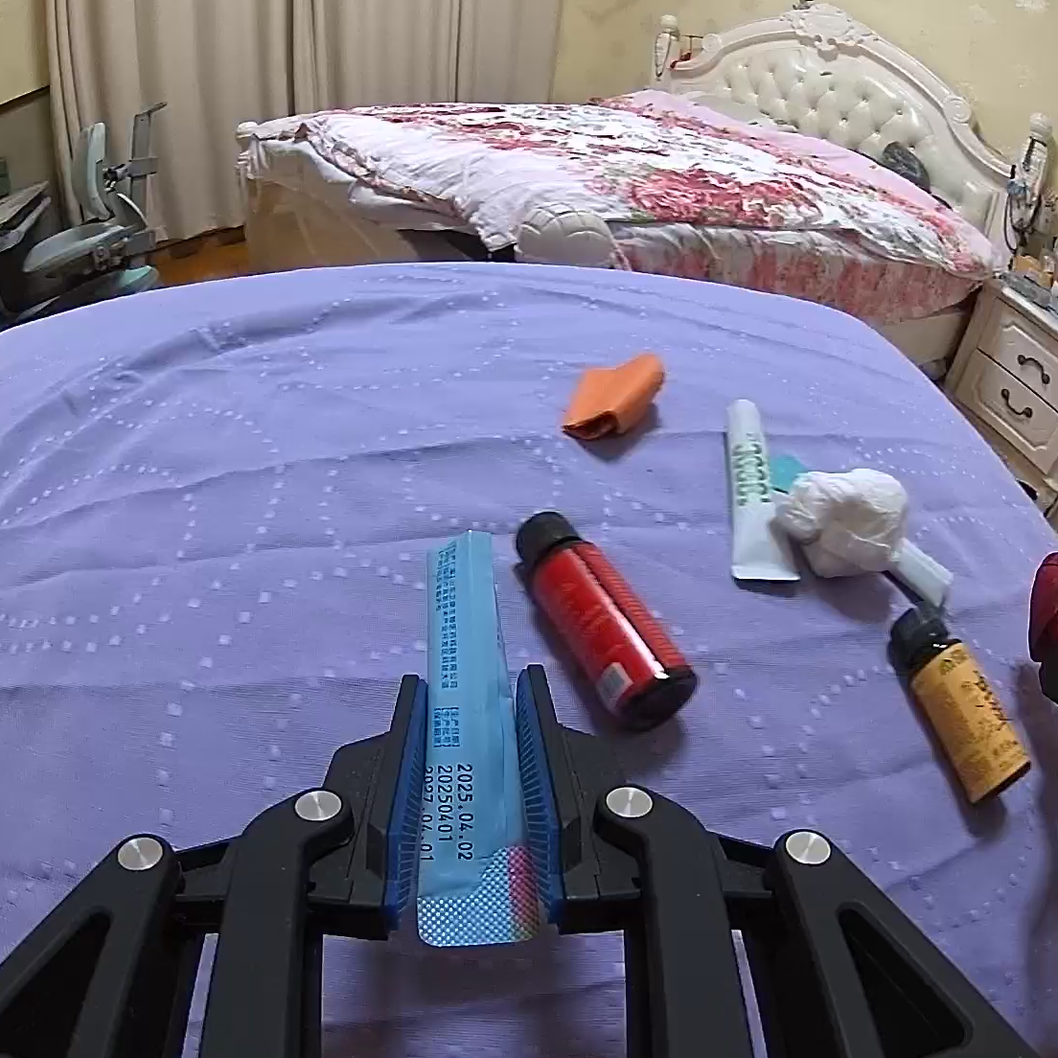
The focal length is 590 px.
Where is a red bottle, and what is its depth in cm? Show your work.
Position in the image: (603, 623)
Edge pixels: (562, 644), (634, 592)
Size in the image = sqrt((634 - 562)**2 + (644 - 592)**2) = 89 px
True size ~ 2.4 cm
Depth = focal length * true size / size in the image = 590 * 2.4 / 89 = 15.9 cm
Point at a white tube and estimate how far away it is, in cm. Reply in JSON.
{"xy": [756, 498], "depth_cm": 19.9}
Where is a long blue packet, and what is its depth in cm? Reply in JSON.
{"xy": [464, 642], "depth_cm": 12.1}
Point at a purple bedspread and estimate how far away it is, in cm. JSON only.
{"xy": [128, 527], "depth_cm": 19.4}
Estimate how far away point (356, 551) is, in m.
0.190
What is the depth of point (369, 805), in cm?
7.7
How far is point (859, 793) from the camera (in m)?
0.130
